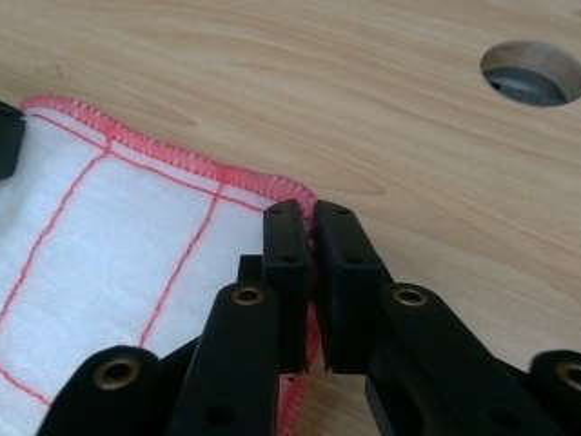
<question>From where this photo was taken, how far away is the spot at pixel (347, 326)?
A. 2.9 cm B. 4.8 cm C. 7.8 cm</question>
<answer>C</answer>
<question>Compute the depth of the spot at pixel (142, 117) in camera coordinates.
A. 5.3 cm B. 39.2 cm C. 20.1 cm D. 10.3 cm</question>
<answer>C</answer>
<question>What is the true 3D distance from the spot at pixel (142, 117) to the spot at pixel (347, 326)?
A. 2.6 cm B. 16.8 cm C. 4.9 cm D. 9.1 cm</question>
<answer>B</answer>
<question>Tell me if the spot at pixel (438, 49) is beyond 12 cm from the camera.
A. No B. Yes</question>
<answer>B</answer>
